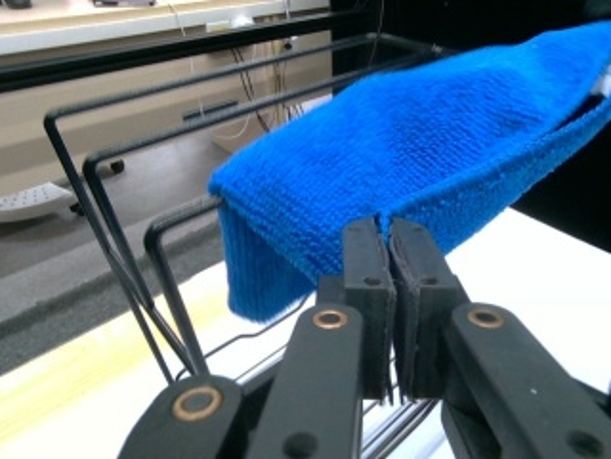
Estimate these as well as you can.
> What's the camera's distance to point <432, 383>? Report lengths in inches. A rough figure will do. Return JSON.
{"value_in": 3}
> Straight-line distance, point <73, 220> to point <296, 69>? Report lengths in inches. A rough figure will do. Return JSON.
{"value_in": 41}
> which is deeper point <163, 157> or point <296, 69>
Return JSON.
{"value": "point <163, 157>"}
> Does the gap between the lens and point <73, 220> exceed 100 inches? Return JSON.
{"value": false}
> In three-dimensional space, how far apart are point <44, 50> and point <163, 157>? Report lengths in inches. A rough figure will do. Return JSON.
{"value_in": 39}
